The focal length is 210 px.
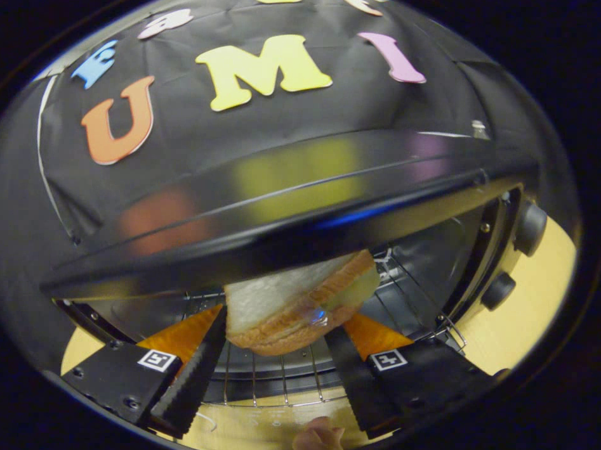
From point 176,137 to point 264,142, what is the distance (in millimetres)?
250

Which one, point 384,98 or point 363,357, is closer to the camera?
point 363,357

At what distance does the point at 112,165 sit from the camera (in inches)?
16.07

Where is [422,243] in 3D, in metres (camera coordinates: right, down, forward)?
(0.108, 0.017, 0.160)

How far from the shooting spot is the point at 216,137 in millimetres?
471

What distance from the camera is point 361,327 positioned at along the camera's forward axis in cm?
10.6

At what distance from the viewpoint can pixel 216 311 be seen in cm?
12.9

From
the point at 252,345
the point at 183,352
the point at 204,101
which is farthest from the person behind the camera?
the point at 204,101

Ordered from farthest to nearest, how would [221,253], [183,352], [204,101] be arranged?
[204,101], [183,352], [221,253]

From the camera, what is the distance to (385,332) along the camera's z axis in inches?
3.83

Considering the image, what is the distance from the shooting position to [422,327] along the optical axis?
0.150m

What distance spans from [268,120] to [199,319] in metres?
0.531

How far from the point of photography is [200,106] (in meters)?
0.429

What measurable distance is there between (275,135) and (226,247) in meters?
0.526

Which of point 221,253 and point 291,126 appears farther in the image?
point 291,126

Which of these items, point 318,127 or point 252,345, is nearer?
point 252,345

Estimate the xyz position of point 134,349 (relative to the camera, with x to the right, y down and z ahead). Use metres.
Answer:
(-0.074, 0.065, 0.053)

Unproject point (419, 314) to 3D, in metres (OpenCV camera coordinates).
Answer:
(0.122, 0.098, 0.163)

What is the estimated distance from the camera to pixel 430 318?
14.5 centimetres

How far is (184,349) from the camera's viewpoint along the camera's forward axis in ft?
0.248

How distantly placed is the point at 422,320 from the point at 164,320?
248 mm

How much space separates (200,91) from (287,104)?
0.831 ft

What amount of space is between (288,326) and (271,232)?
84 mm
